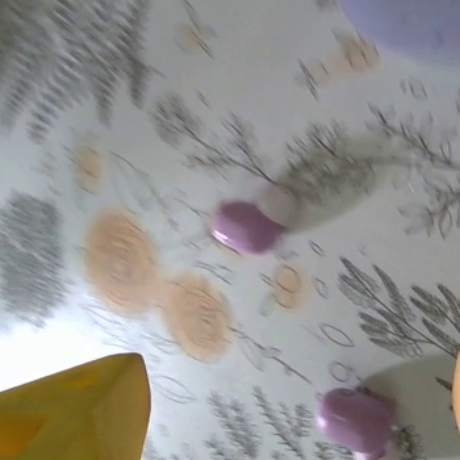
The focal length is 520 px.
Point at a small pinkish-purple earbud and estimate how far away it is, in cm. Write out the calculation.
Position in the image: (354, 418)
Opposite edges: (346, 447), (388, 405)
Size in the image = sqrt((388 - 346)**2 + (447 - 405)**2) = 59 px
True size ~ 1.6 cm
Distance from the camera = focal length * true size / size in the image = 520 * 1.6 / 59 = 14.1 cm
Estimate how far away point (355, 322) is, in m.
0.152
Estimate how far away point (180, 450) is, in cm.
19.1
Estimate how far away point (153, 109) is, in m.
0.186
